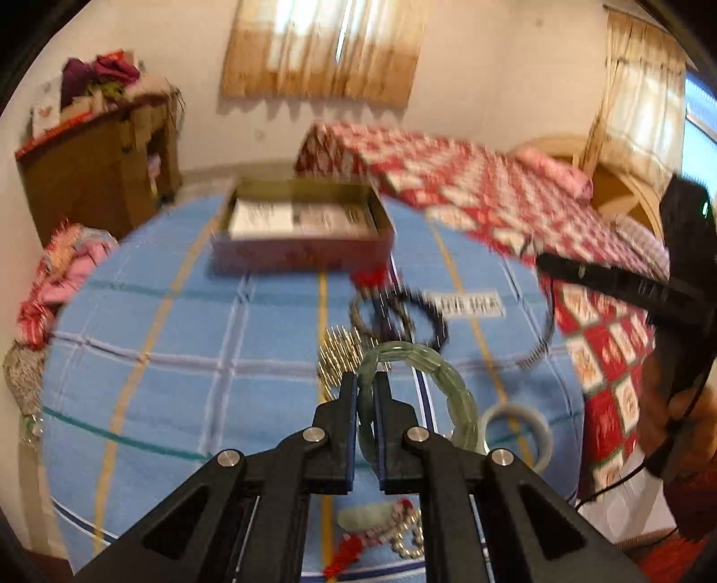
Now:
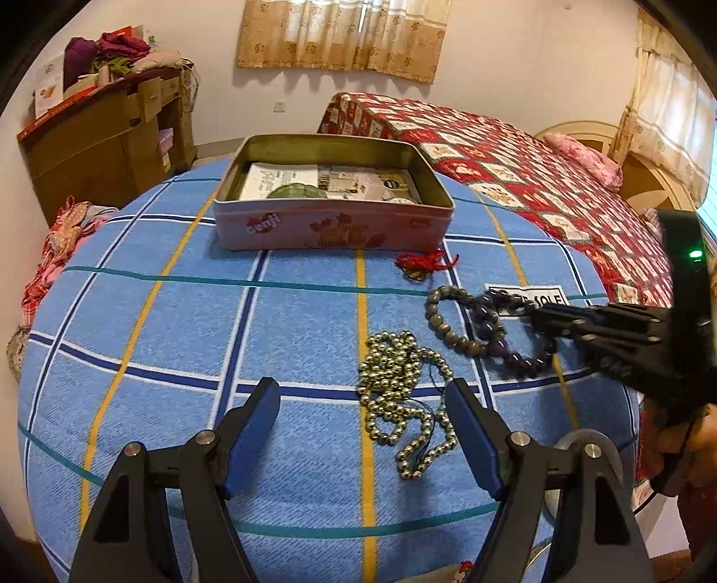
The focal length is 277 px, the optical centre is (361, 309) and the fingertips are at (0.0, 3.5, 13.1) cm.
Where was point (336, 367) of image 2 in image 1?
[302, 354]
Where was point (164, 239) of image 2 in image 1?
[168, 262]
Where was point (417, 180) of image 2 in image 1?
[374, 213]
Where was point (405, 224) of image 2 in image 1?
[357, 251]
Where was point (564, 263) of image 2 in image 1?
[502, 273]
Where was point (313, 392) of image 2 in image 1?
[286, 372]
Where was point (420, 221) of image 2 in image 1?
[368, 249]
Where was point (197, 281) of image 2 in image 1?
[197, 294]
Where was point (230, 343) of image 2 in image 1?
[225, 339]
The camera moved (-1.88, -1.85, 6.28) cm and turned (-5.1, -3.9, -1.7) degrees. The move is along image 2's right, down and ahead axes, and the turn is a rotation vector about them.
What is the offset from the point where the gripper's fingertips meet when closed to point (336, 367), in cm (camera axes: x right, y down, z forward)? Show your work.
Match in image 1: (302, 354)
Lens distortion: small
Without the rotation = (302, 354) rotated by (5.1, 3.9, 1.7) degrees = (321, 327)
Parallax in y = 327 - 367 = -40 px
Pixels from centre = 327 - 309 = 18 px
Depth = (focal length · move down - pixels from centre · move ahead) / parallax = (277 · (-1.85) - 18 · 6.28) / (-40) = (-512.45 - 113.04) / (-40) = -625.49 / (-40) = 15.6 cm
Right of the camera = (x - centre x) · depth / focal length = (336 - 361) · 15.6 / 277 = -1.4 cm
Down from the camera = (y - centre y) · depth / focal length = (367 - 309) · 15.6 / 277 = 3.3 cm
Offset = (right, down, depth) - fingertips = (-1.4, 3.3, 15.6) - (0.0, 3.5, 13.1) = (-1.4, -0.2, 2.5) cm
Between the fingers? no
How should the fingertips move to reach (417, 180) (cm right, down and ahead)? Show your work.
Match in image 1: (374, 213)
Lens distortion: too large to triangulate
Estimated depth ≈ 28.7 cm
Right of the camera ≈ 6.4 cm
Down from the camera ≈ -14.7 cm
Offset = (right, down, depth) - fingertips = (6.4, -14.7, 28.7) - (0.0, 3.5, 13.1) = (6.4, -18.2, 15.6) cm
Between the fingers? no
